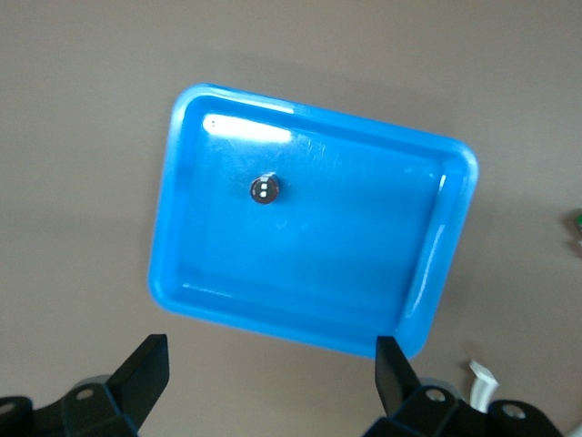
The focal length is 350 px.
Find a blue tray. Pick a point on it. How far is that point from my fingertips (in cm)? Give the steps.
Where the fingertips would meet: pixel (271, 355), depth ~ 16.4 cm
Blue tray: pixel (336, 264), depth ~ 43.0 cm
Ahead = object depth - fingertip depth = 43.0 - 16.4 = 26.6 cm
Right of the fingertips ~ 6.3 cm
Down from the fingertips ~ -1.1 cm
Straight-line distance = sqrt(ahead**2 + right**2 + down**2) = sqrt(26.6**2 + 6.3**2 + (-1.1)**2) = 27.4 cm
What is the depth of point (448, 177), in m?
0.39
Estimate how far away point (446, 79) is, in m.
0.39
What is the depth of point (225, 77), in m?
0.40
